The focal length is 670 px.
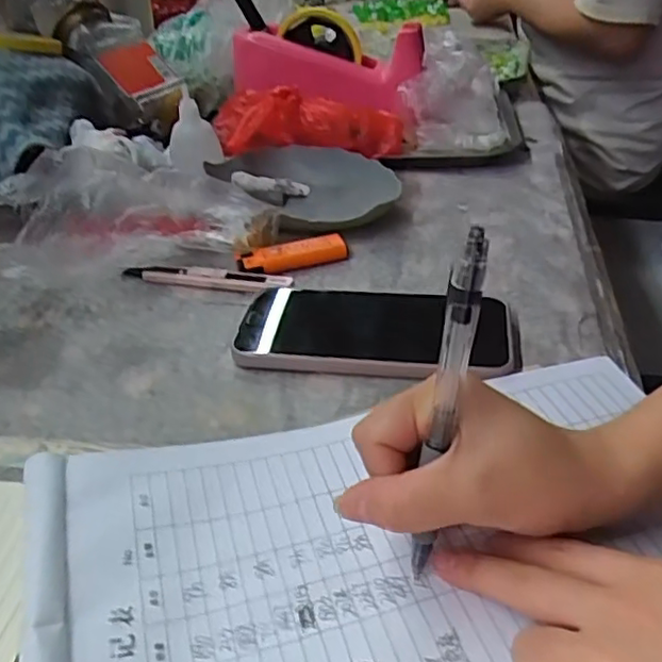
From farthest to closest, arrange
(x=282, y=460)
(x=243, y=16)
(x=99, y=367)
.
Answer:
1. (x=243, y=16)
2. (x=99, y=367)
3. (x=282, y=460)

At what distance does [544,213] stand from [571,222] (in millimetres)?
25

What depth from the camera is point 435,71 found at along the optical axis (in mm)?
638

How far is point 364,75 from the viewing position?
67.6 centimetres

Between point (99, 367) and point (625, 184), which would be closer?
point (99, 367)

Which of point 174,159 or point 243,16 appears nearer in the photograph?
point 174,159

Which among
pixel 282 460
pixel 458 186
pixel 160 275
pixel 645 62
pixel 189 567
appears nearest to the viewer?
pixel 189 567

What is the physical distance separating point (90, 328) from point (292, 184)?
0.760ft

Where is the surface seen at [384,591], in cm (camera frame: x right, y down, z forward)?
(2.1, 10.3, 26.6)

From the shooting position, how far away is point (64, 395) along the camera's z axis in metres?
0.386

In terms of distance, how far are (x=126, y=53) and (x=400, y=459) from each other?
23.71 inches

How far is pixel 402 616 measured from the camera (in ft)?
0.842

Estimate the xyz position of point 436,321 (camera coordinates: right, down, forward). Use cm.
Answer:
(6.4, -0.5, 40.5)

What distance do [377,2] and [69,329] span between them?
1.159 m

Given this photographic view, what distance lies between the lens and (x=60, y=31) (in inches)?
27.28

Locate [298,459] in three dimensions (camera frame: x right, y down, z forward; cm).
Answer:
(-1.6, 6.2, 32.7)

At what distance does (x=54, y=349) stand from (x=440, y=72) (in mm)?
428

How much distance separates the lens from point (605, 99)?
1.113m

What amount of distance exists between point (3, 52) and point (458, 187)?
0.406m

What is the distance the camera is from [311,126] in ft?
1.960

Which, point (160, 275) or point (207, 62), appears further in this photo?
point (207, 62)

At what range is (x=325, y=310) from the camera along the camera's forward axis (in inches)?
16.79

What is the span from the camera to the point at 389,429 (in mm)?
250
